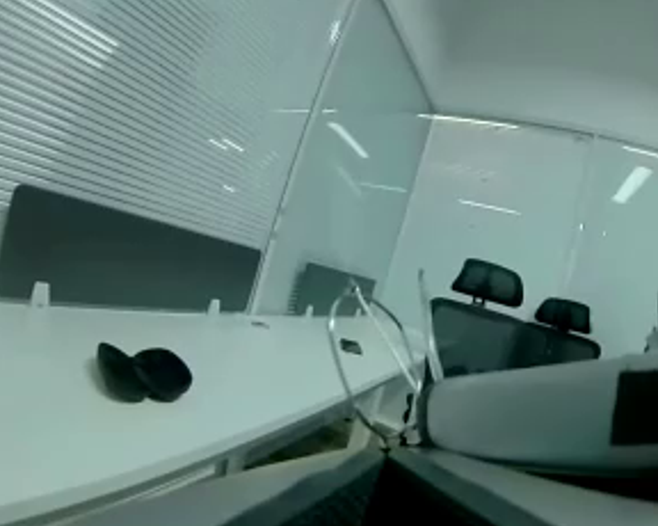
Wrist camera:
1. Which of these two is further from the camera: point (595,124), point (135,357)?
point (595,124)
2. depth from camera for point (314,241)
150 cm
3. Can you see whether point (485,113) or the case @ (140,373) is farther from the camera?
point (485,113)
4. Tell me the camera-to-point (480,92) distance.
214 cm
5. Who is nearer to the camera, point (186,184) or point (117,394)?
point (117,394)
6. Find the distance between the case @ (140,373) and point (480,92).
252 cm
